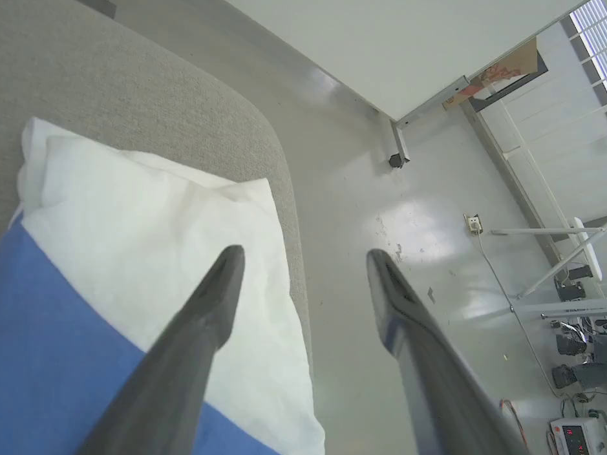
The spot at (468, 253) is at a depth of 168 cm.
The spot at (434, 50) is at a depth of 102 cm.
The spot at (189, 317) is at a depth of 8 cm.
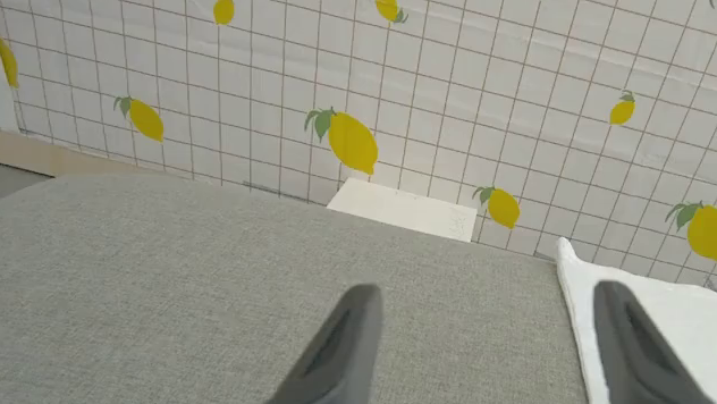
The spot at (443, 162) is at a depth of 91 cm.
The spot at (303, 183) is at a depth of 100 cm.
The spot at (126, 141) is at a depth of 106 cm.
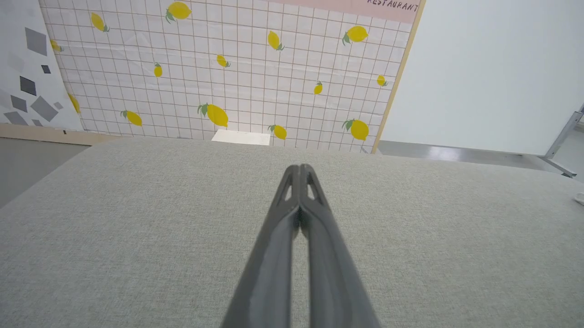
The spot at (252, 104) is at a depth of 90 cm.
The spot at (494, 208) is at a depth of 33 cm.
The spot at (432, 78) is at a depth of 102 cm.
